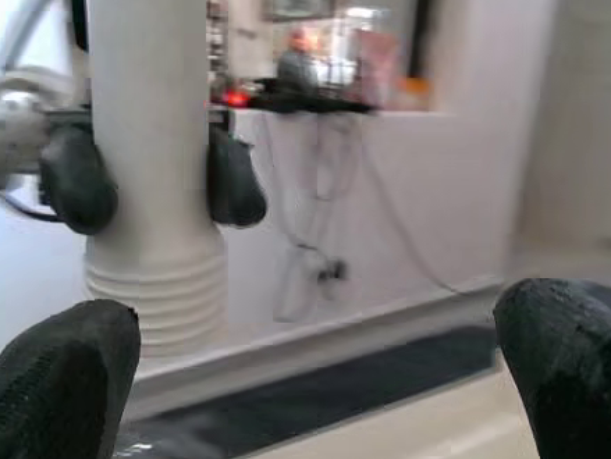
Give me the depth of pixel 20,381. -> 6.6 centimetres
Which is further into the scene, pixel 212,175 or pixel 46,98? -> pixel 46,98
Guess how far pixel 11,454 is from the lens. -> 5.9 centimetres
